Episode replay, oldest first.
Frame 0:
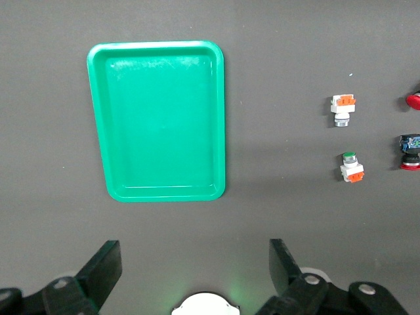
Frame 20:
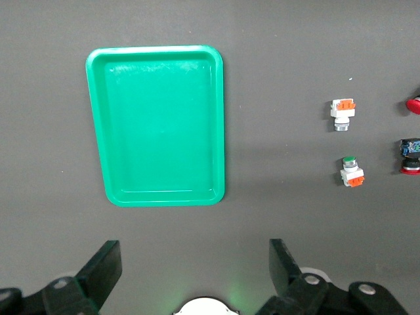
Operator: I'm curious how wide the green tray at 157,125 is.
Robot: About 10.5 inches.
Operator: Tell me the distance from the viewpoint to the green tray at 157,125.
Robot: About 21.4 inches.
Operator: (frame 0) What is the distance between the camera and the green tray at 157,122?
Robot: About 21.5 inches.
